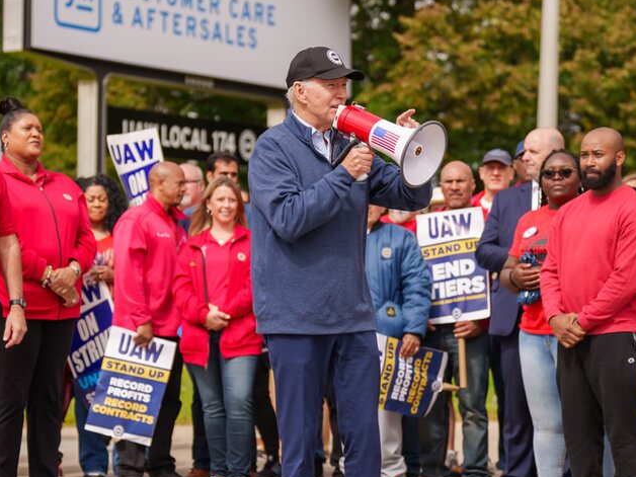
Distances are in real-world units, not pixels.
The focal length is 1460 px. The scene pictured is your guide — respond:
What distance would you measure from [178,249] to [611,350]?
399 cm

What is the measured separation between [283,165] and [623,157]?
260cm

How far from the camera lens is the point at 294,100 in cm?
637

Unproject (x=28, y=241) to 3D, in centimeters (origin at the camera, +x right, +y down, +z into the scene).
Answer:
(-164, 2, 832)

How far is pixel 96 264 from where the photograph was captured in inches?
437

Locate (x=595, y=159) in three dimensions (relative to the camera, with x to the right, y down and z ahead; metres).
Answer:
(1.50, -0.43, 7.91)

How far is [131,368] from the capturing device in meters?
10.4

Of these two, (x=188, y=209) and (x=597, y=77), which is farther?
(x=597, y=77)

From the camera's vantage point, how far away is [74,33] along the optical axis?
1991cm

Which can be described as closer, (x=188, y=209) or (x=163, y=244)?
(x=163, y=244)

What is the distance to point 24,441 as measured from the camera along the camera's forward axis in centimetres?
1413

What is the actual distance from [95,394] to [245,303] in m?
1.28

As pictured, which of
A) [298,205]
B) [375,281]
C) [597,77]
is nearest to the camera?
[298,205]

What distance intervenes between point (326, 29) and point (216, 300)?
49.6ft

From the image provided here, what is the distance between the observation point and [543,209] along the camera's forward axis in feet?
29.3

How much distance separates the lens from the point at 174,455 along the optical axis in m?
12.7

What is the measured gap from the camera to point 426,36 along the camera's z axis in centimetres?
2575

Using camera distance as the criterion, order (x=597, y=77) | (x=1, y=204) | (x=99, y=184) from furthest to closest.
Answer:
(x=597, y=77) > (x=99, y=184) > (x=1, y=204)

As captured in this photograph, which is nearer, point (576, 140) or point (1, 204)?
point (1, 204)

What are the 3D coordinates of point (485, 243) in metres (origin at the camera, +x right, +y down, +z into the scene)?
(1.11, 0.03, 9.65)

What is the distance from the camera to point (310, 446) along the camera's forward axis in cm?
624

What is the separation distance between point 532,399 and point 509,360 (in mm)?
909

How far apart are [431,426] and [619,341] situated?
2626 mm
